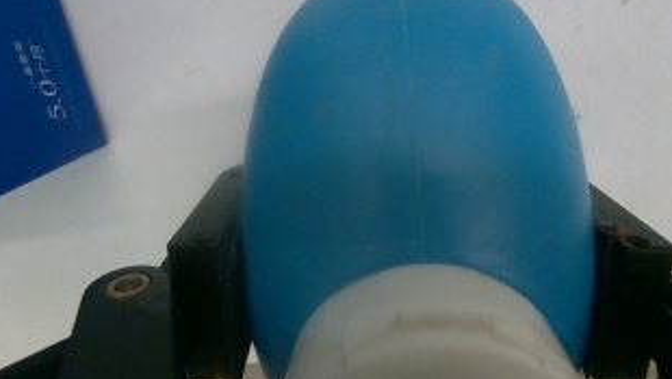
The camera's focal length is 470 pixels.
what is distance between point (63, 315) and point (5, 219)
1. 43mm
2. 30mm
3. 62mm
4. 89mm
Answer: 3.
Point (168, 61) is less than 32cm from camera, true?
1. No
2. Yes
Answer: 2.
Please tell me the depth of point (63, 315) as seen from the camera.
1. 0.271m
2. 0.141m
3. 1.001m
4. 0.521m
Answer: 1.
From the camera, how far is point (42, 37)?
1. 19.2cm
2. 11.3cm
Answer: 1.
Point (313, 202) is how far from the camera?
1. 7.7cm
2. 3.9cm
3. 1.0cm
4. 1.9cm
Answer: 1.
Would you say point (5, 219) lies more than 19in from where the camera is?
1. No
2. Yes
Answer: 1.
